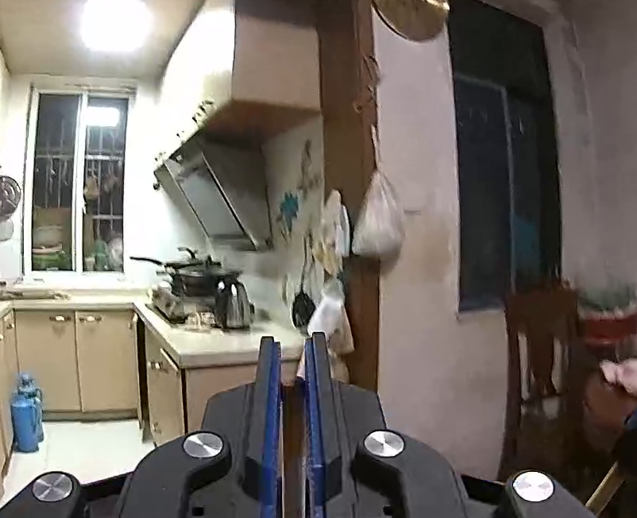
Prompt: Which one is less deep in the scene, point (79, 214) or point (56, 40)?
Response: Point (56, 40)

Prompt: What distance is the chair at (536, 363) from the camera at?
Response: Approximately 1.89 meters

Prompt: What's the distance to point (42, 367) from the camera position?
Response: Approximately 2.58 meters

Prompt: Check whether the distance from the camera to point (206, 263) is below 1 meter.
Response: No

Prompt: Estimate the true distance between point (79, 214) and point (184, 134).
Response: Approximately 1.40 meters

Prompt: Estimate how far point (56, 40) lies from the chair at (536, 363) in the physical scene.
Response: Approximately 3.04 meters

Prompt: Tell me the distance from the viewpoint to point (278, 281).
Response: Approximately 2.27 meters

